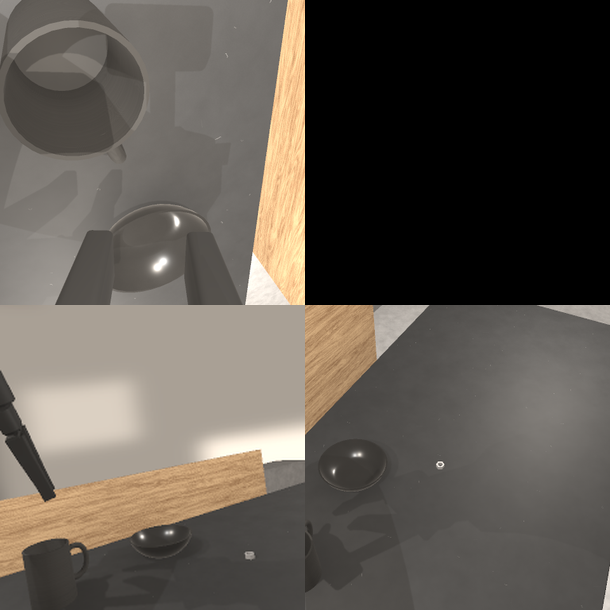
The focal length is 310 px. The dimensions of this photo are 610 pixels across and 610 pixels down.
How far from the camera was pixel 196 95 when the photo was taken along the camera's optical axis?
29.4 centimetres

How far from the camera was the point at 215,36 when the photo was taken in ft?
0.87

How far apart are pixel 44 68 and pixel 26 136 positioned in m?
0.09

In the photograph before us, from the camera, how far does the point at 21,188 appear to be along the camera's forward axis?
0.942 feet

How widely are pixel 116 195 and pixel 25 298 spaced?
190 mm

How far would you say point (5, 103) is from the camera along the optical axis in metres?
0.15

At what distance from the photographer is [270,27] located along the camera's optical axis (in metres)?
0.28

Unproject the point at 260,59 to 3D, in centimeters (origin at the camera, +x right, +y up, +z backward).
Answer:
(10.2, 8.8, -29.5)

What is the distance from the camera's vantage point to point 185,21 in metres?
0.25

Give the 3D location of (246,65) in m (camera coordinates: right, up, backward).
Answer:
(0.089, 0.082, -0.293)

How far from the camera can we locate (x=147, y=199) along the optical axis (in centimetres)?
35.3

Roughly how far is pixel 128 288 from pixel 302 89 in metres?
0.66

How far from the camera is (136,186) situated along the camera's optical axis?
0.34 meters

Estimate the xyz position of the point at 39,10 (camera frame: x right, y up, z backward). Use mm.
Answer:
(-58, 74, -157)

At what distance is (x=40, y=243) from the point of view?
337 mm
